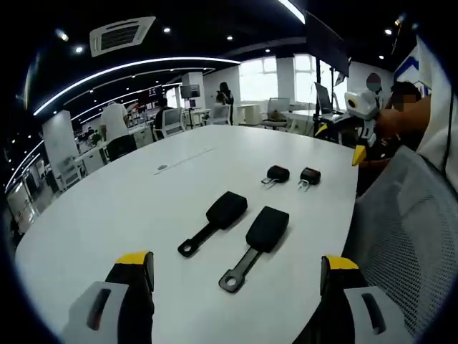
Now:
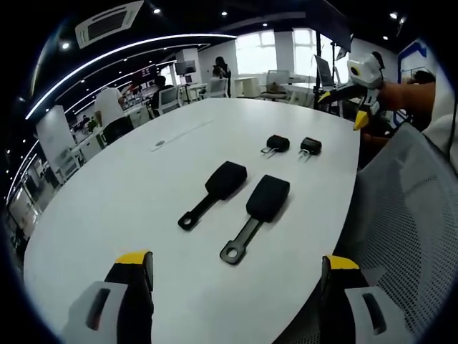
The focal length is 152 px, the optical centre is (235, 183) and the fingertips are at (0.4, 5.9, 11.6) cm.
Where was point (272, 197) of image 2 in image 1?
[271, 228]
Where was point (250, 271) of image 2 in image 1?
[249, 300]
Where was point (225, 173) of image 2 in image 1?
[225, 203]
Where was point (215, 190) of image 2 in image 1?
[215, 219]
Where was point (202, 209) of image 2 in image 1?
[203, 237]
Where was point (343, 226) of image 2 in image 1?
[341, 254]
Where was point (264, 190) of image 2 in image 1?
[264, 221]
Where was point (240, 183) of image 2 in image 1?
[241, 213]
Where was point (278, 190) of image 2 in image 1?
[277, 221]
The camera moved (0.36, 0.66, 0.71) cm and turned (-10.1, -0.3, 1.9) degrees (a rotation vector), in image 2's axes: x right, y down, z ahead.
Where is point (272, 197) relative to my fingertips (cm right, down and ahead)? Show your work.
In image 1: (271, 228)
Lens distortion: small
With the camera's turn undone = (271, 228) rotated by (10.1, 0.3, -1.9) degrees = (272, 199)
Parallax in y = 199 - 197 = 2 px, too small to triangulate
Estimated depth ~ 22.8 cm
Right of the camera = (x - centre x) * depth / focal length = (272 - 235) * 22.8 / 152 = 5.5 cm
Down from the camera = (y - centre y) * depth / focal length = (197 - 183) * 22.8 / 152 = 2.1 cm
From the fingertips = (right, down, depth) - fingertips = (5.5, 2.1, 22.8) - (0.4, 5.9, 11.6) = (5.1, -3.8, 11.2) cm
Between the fingers? no
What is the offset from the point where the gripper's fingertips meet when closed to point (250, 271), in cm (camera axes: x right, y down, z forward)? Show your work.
In image 1: (249, 300)
Lens distortion: too large to triangulate
Estimated depth ~ 17.0 cm
Right of the camera ~ 1.9 cm
Down from the camera ~ 11.3 cm
From the fingertips = (right, down, depth) - fingertips = (1.9, 11.3, 17.0) - (0.4, 5.9, 11.6) = (1.5, 5.4, 5.4) cm
Between the fingers? no
